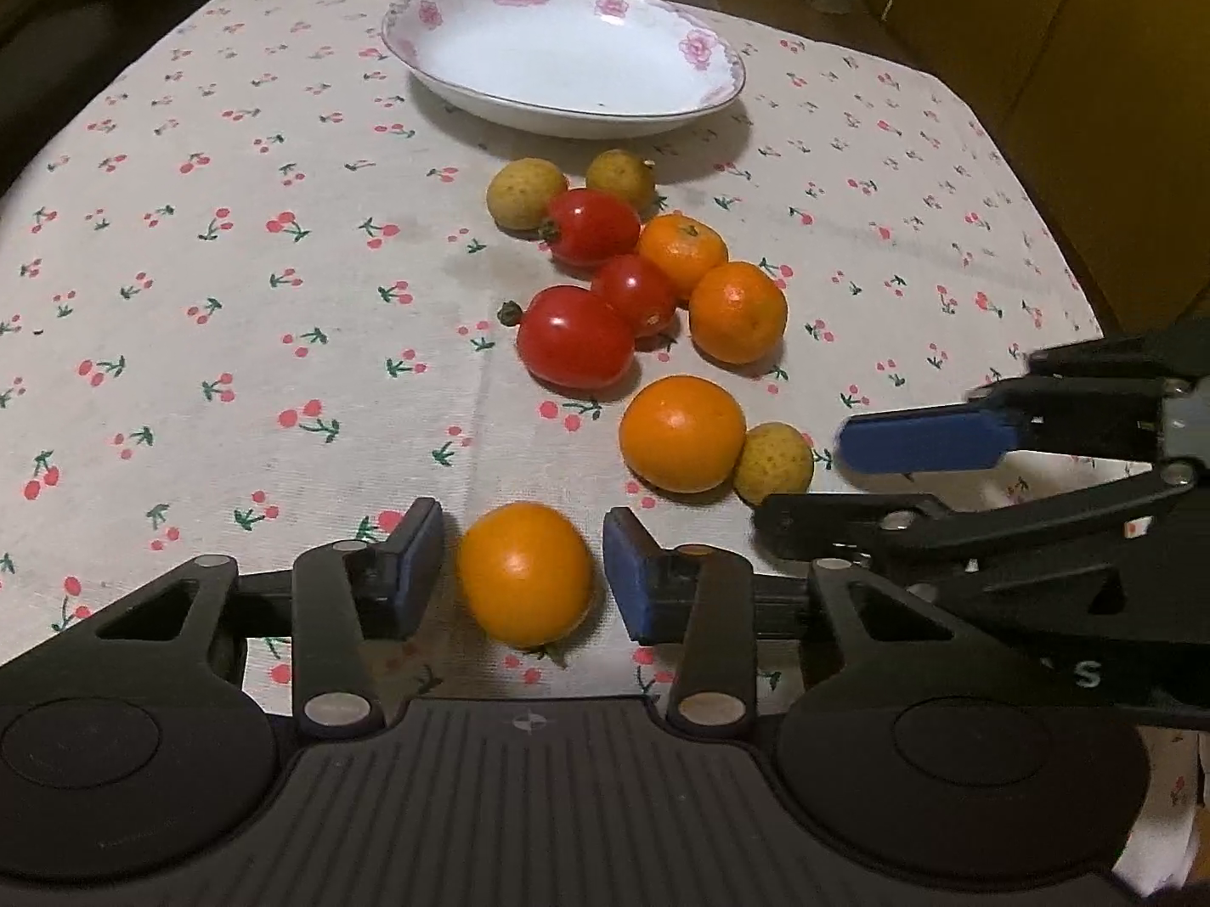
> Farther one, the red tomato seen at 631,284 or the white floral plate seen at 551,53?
The white floral plate is deeper.
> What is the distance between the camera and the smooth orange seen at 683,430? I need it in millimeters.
It's 167 mm away.
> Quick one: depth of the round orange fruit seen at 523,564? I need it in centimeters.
Estimated at 13.5 cm.
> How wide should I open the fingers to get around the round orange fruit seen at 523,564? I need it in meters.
Around 0.030 m across.
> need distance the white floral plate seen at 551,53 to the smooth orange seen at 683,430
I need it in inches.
About 9.9 in, straight-line.
